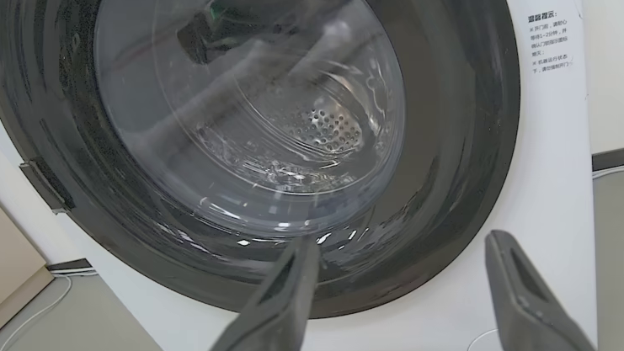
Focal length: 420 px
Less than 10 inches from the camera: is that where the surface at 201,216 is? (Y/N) N
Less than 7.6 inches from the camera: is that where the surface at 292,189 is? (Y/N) N
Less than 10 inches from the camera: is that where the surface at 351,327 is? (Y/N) N
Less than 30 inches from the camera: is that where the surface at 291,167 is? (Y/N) Y
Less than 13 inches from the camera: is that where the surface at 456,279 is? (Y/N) N
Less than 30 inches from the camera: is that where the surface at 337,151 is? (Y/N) Y
